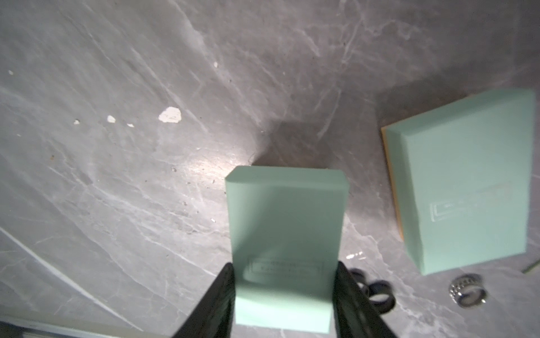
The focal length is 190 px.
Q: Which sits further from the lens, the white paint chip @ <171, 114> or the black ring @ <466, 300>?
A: black ring
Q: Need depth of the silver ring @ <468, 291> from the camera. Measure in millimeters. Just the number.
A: 141
